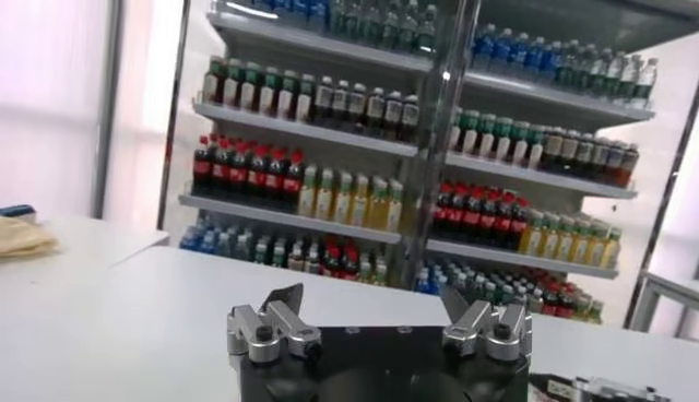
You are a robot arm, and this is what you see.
Q1. What is the depth value of point (380,155)? I need it in m. Roughly is fine.
A1. 1.7

Q2. Quick one: depth of point (216,37)? I need it in m. Roughly is fine.
A2. 1.5

Q3. Which is more close to camera, point (417,108) or point (114,33)?
A3. point (417,108)

Q4. what depth is point (144,45) at
I need it in m. Roughly is fine.
A4. 2.0

Q5. How far does the camera sit from point (331,216)? I need it in m. Roughly is fine.
A5. 1.5

Q6. Along the viewing direction, how far away is point (655,236)? I need it in m. Roughly is fine.
A6. 1.4

